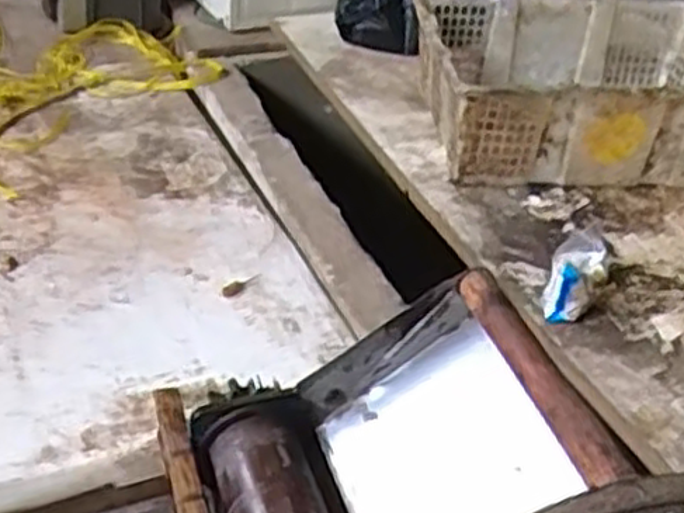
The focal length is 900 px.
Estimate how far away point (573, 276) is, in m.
1.012
